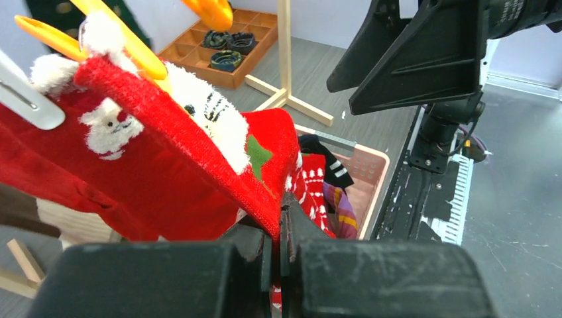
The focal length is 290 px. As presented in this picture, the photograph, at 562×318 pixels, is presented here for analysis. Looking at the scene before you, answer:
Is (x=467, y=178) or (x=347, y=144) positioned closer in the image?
(x=347, y=144)

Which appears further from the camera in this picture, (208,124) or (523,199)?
(523,199)

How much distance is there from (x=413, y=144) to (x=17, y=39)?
820 mm

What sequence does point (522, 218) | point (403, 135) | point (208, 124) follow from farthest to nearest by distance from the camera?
point (403, 135) → point (522, 218) → point (208, 124)

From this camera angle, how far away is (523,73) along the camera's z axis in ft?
2.371

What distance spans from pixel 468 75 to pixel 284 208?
15.6 centimetres

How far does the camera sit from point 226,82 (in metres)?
0.757

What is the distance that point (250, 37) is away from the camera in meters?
0.820

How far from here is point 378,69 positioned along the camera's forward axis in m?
0.188

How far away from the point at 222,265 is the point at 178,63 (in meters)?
0.849

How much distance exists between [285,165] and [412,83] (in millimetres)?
117

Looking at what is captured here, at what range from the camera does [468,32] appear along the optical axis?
17.3cm

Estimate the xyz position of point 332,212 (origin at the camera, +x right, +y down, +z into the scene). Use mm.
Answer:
(85, 85, 469)

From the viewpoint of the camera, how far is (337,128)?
2.169 feet

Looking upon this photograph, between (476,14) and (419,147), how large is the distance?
473 millimetres

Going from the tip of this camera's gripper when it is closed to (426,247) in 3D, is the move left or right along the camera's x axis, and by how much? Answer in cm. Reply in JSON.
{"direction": "right", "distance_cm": 2.0}

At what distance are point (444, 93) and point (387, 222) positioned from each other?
14.21 inches

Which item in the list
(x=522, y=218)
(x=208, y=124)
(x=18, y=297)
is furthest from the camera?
(x=522, y=218)

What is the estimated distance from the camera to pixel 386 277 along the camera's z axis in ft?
0.104

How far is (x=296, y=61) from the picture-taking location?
33.12 inches

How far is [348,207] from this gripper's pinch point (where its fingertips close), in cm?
30.7

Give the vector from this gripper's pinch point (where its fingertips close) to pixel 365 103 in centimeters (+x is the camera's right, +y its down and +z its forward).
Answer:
(6.2, -5.8, 5.1)

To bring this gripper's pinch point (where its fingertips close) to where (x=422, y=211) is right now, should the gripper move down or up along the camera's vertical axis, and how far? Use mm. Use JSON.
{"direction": "down", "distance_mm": 74}

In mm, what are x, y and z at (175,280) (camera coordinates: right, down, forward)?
(-12, 13, 32)

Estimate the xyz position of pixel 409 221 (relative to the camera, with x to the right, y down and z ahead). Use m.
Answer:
(0.228, 0.108, 0.504)

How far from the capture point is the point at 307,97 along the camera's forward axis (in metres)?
0.734
